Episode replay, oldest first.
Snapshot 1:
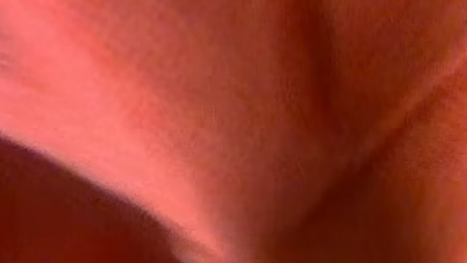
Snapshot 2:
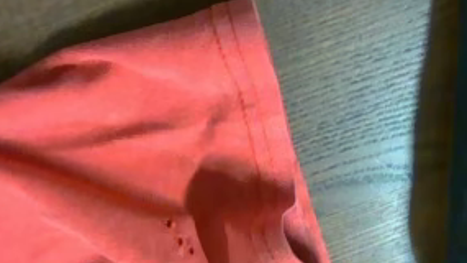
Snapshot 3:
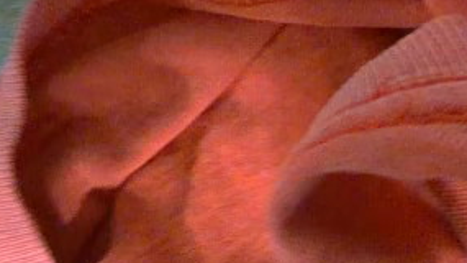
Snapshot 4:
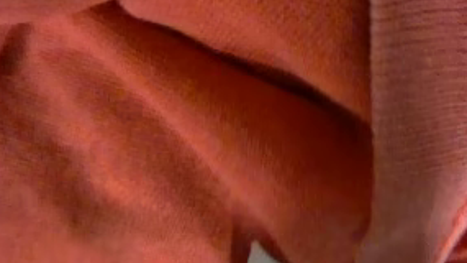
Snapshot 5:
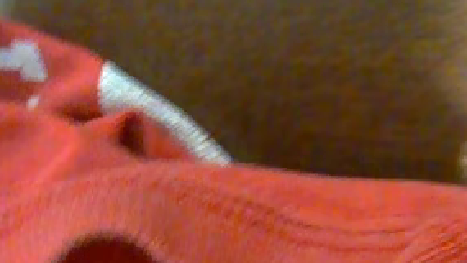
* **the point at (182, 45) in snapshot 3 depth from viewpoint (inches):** 5.9
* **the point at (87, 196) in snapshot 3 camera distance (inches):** 5.9
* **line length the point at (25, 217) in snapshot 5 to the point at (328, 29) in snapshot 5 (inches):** 2.3
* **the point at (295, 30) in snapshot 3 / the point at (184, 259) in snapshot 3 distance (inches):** 2.8
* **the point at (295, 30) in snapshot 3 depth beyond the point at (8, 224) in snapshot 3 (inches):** 1.0
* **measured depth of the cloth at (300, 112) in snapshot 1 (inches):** 2.5
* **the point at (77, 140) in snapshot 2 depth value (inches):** 8.0
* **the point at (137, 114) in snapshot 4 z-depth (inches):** 3.7
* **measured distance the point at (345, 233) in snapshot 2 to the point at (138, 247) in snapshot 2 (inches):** 3.7
